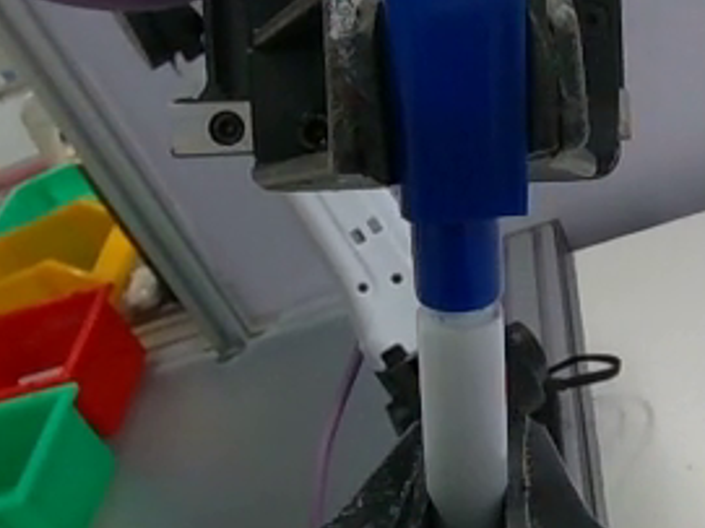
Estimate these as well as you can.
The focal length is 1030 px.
[request] What is the Euclidean distance between the spot at (381, 334) and the spot at (547, 87)? In centimetres, please. Format: JSON
[reply] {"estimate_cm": 43.9}
[request] Work out which of the spot at (146, 505) and the spot at (547, 87) is closer to the camera. Format: JSON
[reply] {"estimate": "spot at (547, 87)"}
[request] Say whether the spot at (477, 141) sits closer to the lens than the spot at (381, 334) does. Format: JSON
[reply] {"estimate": true}
